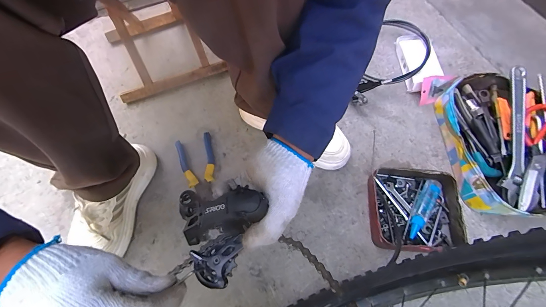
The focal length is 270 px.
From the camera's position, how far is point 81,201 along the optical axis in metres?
0.47

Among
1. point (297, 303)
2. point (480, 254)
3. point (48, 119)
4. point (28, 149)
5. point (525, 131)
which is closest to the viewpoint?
point (48, 119)

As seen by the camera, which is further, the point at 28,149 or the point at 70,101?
the point at 28,149

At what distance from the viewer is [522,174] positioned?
1.686ft

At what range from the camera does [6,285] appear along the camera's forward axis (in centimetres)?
22.2

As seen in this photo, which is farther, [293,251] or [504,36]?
[504,36]

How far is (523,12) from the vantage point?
0.78 metres

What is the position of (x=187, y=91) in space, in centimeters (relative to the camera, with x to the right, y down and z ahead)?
(-22.6, -16.6, 70.5)

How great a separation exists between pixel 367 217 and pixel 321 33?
39.1cm

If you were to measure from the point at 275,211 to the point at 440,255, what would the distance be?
29.3cm

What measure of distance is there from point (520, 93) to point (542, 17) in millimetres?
399

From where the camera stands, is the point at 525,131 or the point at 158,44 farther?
the point at 158,44

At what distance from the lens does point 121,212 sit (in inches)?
20.61

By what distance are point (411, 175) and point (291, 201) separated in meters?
0.38

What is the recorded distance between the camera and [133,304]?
22.8 cm

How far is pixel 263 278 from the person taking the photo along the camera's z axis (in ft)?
1.69

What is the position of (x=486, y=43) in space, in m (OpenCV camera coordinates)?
(0.588, -0.303, 0.732)

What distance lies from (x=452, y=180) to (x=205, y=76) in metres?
0.61

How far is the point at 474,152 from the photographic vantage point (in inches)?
22.25

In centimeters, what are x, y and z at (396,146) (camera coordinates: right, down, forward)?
(28.4, -1.7, 61.1)

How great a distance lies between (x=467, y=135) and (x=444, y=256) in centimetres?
31.2

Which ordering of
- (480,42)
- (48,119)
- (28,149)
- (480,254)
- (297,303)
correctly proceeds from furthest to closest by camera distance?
1. (480,42)
2. (297,303)
3. (480,254)
4. (28,149)
5. (48,119)

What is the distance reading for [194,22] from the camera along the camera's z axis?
0.991 feet
